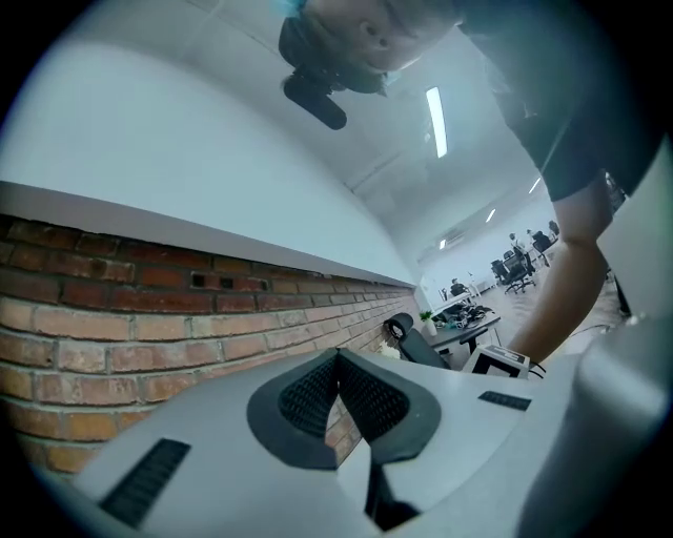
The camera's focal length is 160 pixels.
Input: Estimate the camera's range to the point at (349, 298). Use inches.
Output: 33.9
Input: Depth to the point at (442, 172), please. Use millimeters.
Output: 2406
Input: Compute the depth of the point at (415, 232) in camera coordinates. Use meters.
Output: 3.110
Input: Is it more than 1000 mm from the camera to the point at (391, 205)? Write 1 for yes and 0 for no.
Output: 1
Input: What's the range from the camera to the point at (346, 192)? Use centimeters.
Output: 180.8
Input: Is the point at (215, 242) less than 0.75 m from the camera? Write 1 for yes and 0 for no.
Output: 1
